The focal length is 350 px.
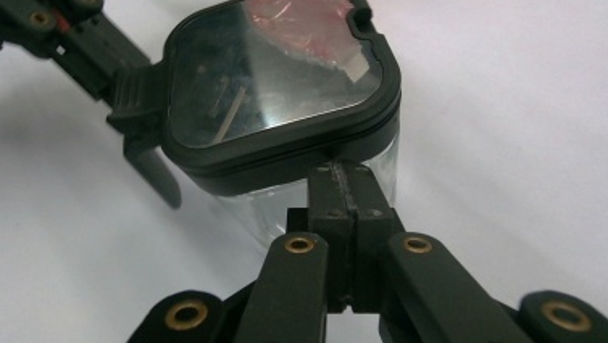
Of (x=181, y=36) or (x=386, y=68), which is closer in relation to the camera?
(x=386, y=68)

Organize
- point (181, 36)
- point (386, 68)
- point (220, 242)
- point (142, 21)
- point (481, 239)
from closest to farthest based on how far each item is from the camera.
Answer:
point (386, 68) < point (181, 36) < point (481, 239) < point (220, 242) < point (142, 21)

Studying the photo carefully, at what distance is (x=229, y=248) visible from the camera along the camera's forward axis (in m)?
0.178

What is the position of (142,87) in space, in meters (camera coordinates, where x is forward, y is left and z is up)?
(0.131, 0.060, 0.031)

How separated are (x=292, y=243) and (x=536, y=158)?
15.0cm

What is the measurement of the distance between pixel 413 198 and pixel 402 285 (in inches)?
4.48

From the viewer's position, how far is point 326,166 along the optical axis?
0.097 meters

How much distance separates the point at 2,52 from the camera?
325 millimetres

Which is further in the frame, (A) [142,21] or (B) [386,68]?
(A) [142,21]

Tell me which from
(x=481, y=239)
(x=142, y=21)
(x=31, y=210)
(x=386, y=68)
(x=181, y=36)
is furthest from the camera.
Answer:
(x=142, y=21)

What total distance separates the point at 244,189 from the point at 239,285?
85mm

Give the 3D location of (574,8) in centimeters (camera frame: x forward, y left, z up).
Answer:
(20.8, -16.4, 9.9)

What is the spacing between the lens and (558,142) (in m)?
0.169

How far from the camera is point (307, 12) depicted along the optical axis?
11.2 cm

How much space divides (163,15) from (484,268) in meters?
0.298

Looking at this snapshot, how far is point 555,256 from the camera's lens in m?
0.144

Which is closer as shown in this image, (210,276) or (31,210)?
(210,276)

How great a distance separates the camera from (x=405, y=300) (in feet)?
0.200

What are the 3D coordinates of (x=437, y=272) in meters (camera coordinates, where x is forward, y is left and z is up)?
(0.062, -0.024, -0.018)

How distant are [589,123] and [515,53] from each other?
0.057 meters

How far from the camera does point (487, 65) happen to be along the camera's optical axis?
0.201 m

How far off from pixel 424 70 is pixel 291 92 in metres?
0.143

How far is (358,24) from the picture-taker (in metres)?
0.106
